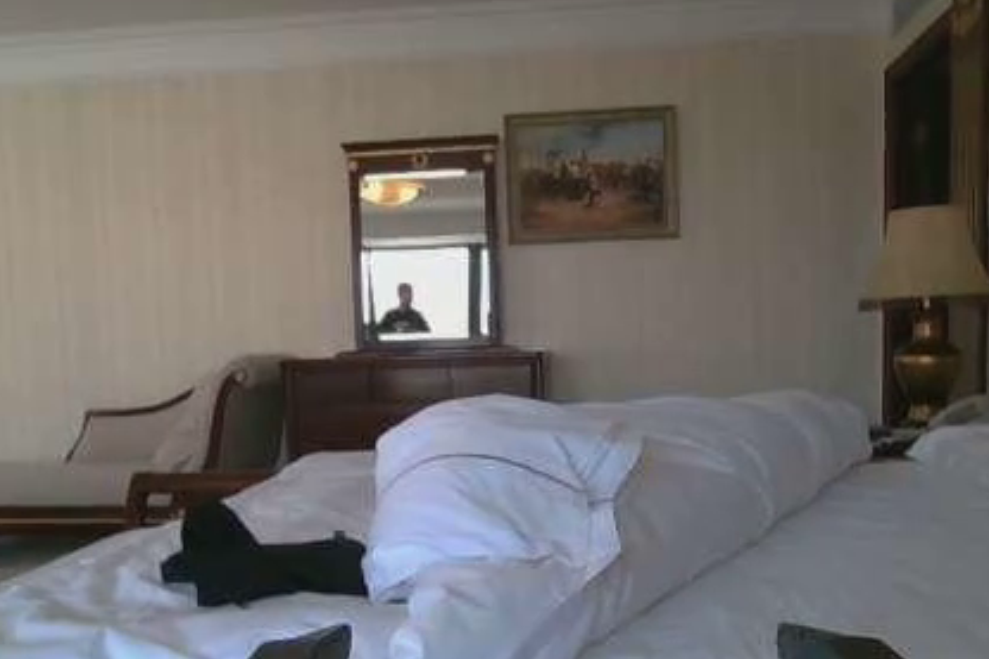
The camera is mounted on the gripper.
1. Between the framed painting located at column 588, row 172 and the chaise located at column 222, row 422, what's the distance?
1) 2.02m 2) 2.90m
1
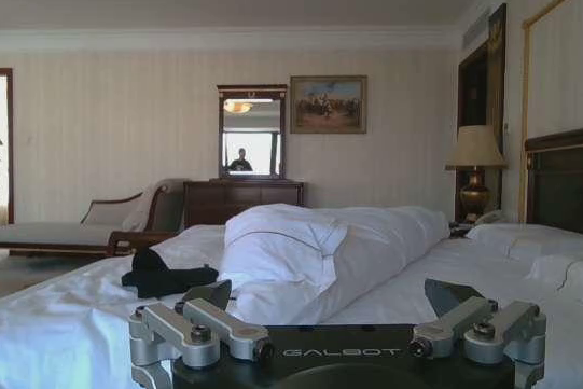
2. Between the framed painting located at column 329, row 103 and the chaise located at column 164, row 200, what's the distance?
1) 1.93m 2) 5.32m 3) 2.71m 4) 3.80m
1
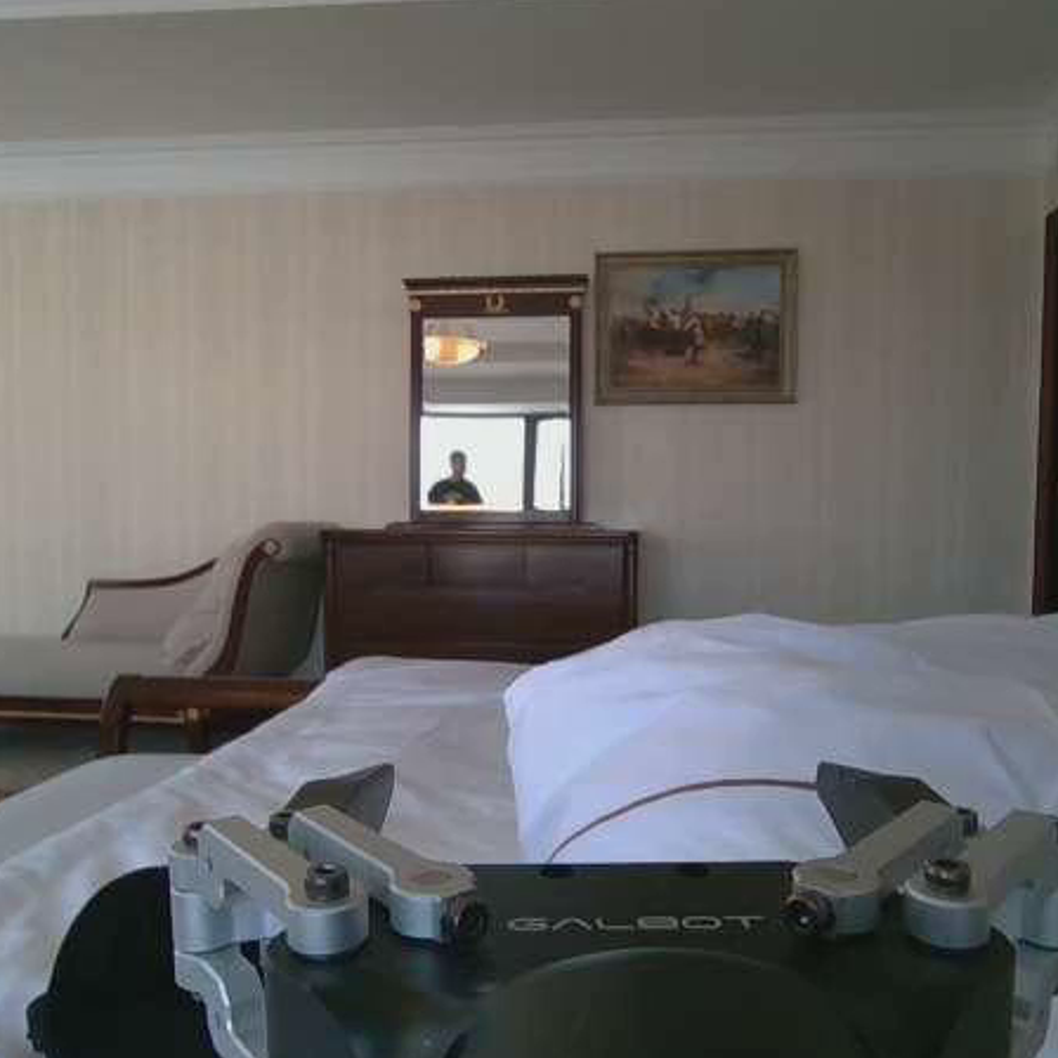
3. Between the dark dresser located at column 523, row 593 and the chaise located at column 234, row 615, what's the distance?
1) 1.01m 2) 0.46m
1
